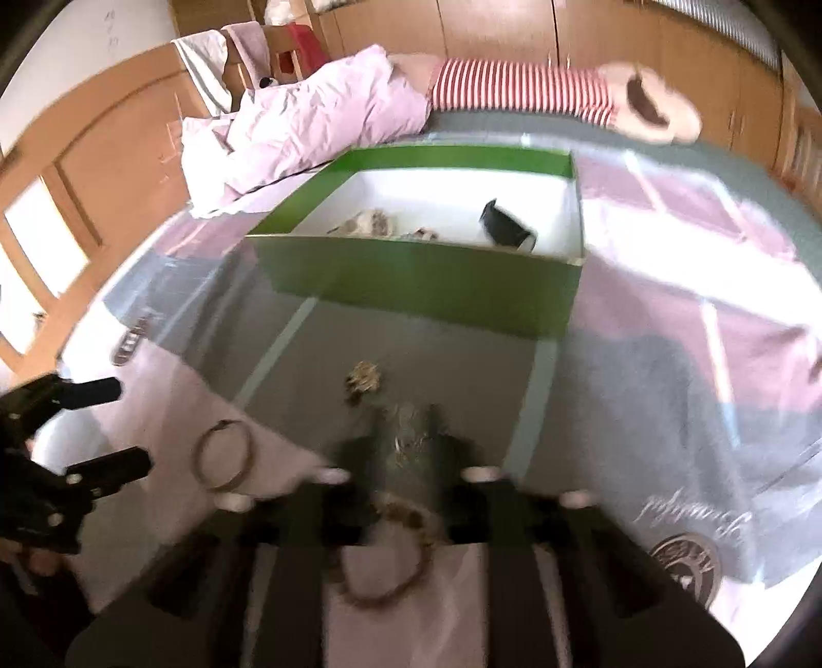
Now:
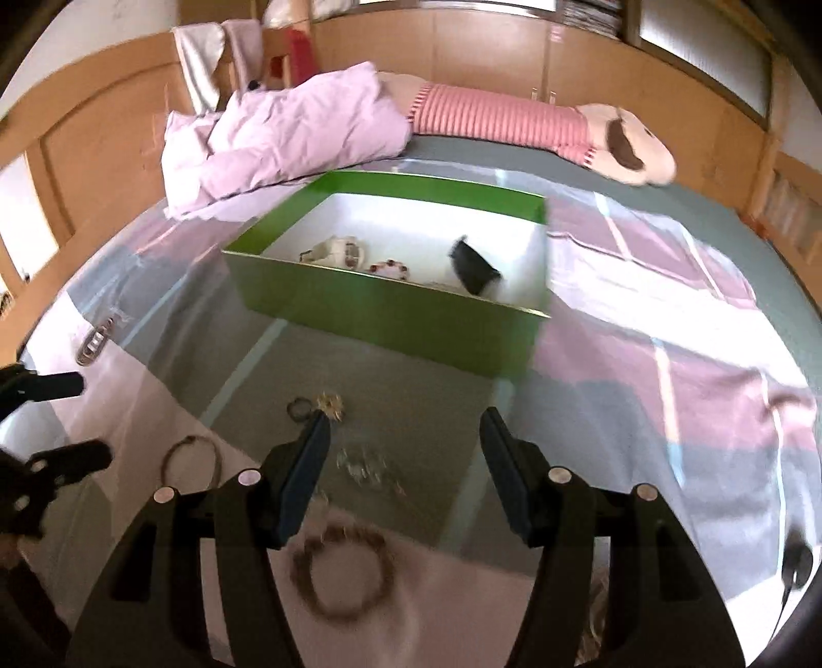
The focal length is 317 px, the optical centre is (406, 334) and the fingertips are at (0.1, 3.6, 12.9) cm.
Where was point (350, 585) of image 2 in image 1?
[384, 568]
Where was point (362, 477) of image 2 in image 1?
[399, 451]
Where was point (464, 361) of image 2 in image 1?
[504, 322]
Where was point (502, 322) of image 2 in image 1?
[540, 278]
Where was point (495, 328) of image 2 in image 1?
[533, 284]
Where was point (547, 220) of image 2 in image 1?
[578, 177]
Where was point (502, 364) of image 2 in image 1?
[543, 323]
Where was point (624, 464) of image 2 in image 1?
[677, 425]
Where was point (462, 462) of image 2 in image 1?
[507, 426]
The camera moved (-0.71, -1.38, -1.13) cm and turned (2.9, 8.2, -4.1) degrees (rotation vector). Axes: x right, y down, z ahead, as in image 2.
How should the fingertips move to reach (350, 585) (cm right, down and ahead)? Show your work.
Same point in image 1: (384, 568)
Lens distortion: too large to triangulate
Depth by eye ≈ 13.8 cm
Right of the camera ≈ -3.3 cm
Down from the camera ≈ 14.5 cm
From the fingertips = (right, down, depth) − fingertips = (-3.3, 14.5, 13.8) − (0.1, 3.6, 12.9) = (-3.4, 10.9, 0.9) cm
Between the fingers? no
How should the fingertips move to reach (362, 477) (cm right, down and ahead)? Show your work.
Same point in image 1: (399, 451)
Lens distortion: too large to triangulate
Depth by eye ≈ 18.8 cm
Right of the camera ≈ -2.8 cm
Down from the camera ≈ 9.2 cm
From the fingertips = (right, down, depth) − fingertips = (-2.8, 9.2, 18.8) − (0.1, 3.6, 12.9) = (-2.9, 5.6, 5.9) cm
Between the fingers? no
